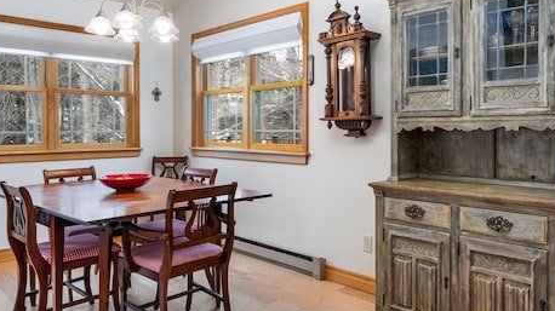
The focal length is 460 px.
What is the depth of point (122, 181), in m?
2.988
